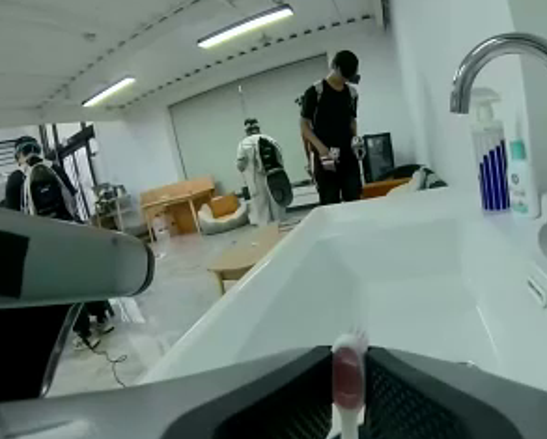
**The surface at (426, 21) and the surface at (258, 256): how much farther off is the second one?
1) 65 cm
2) 31 cm**
1

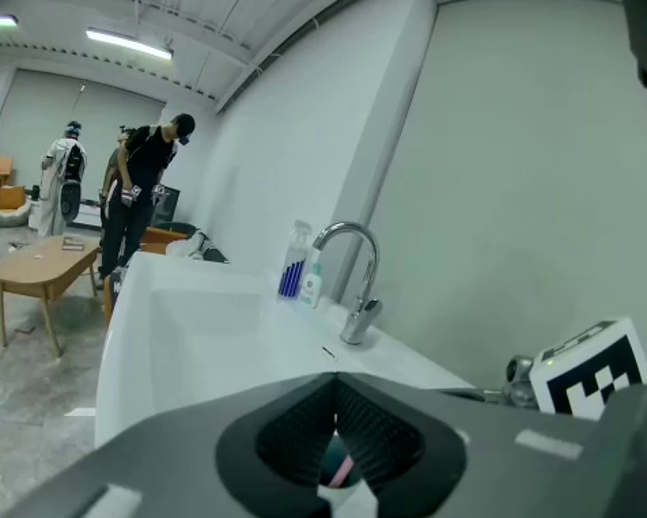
**The surface at (480, 171) and the surface at (382, 191): how much farther off is the second one?
1) 24 cm
2) 44 cm**
1

